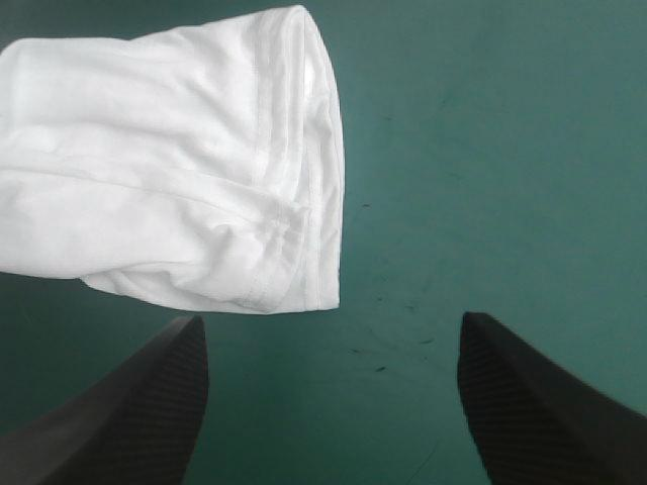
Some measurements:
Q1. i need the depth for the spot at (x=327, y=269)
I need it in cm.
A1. Close to 29.8 cm.

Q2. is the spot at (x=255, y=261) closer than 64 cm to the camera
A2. yes

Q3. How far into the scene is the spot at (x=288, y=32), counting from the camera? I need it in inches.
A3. It's 12.0 in away.

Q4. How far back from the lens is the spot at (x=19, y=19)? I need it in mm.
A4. Depth: 289 mm.

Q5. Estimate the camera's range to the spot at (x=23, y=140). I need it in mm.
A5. 285 mm from the camera.

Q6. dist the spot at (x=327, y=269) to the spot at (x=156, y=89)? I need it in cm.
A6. Around 14.6 cm, point to point.

